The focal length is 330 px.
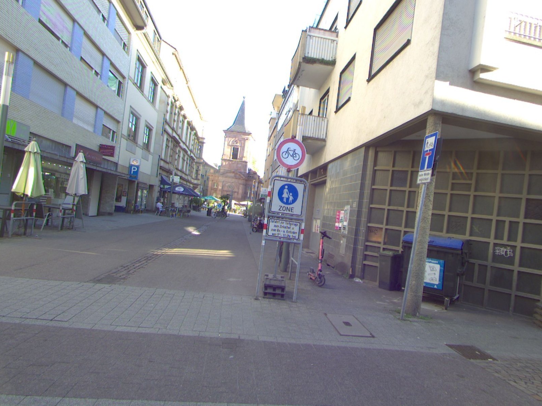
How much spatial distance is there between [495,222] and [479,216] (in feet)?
1.14

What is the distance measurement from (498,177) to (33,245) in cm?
1136

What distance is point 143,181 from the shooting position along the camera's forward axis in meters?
29.5

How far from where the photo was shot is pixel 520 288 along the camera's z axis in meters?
6.77

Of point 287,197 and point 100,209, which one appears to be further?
point 100,209

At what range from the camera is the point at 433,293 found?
22.5 ft

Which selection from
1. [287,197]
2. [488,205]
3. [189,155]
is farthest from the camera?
[189,155]

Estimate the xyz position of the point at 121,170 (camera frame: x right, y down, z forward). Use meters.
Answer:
(-10.22, -2.17, 23.78)

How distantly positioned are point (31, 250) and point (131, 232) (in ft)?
21.8

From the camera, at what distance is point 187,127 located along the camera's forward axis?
4822 cm

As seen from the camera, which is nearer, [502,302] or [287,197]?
[287,197]

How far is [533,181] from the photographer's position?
6823 millimetres

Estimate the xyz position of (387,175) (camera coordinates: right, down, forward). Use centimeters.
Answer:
(312, -72, 883)

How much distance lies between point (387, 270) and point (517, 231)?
9.55 ft

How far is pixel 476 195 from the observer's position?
24.3 feet

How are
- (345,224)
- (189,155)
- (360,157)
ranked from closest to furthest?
1. (360,157)
2. (345,224)
3. (189,155)

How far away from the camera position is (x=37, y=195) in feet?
32.8

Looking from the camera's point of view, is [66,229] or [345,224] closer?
[345,224]

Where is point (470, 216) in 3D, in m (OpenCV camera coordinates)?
(4.64, 0.30, 7.47)

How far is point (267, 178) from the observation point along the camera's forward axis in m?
41.9

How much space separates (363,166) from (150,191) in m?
27.9

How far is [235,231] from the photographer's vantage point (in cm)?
2337

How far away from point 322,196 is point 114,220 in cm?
1208
